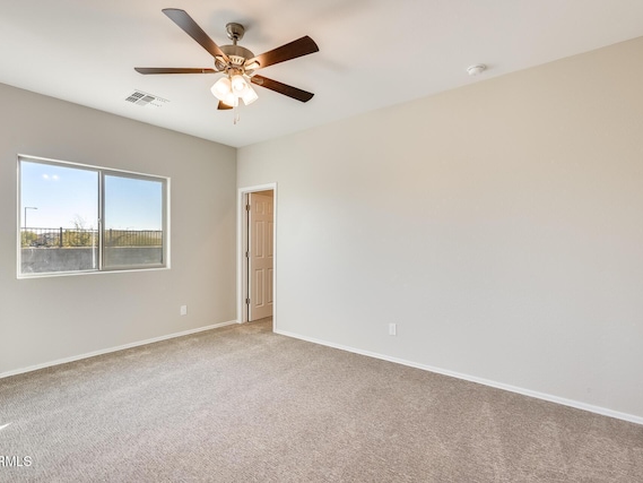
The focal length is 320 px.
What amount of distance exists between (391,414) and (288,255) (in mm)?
2436

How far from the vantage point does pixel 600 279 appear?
246 centimetres

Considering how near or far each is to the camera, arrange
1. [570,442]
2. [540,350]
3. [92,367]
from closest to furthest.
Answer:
[570,442], [540,350], [92,367]

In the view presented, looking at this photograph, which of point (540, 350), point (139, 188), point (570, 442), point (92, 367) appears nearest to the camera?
point (570, 442)

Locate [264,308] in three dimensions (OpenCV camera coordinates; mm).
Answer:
(-939, 1098, 5308)

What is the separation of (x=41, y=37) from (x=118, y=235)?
211 centimetres

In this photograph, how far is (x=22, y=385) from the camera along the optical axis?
109 inches

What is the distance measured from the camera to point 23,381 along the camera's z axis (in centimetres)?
283

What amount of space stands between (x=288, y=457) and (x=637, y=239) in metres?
2.78

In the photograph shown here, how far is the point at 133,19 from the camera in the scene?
6.77 ft

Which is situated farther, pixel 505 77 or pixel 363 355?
pixel 363 355

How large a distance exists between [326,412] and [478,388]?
4.55ft

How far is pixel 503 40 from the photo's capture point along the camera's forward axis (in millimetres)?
2341

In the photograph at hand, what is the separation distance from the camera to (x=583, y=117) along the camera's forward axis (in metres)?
2.51

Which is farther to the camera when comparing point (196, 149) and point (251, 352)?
point (196, 149)

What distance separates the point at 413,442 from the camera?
207 cm

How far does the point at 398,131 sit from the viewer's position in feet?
11.2

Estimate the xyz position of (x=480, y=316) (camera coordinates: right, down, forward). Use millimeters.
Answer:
(1425, 669, 2945)

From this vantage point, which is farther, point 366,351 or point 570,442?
point 366,351

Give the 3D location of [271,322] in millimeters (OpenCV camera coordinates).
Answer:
(-779, 1261, 5000)

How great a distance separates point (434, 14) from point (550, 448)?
9.19ft

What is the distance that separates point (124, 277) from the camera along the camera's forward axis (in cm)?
375

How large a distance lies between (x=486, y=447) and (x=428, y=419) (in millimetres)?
398
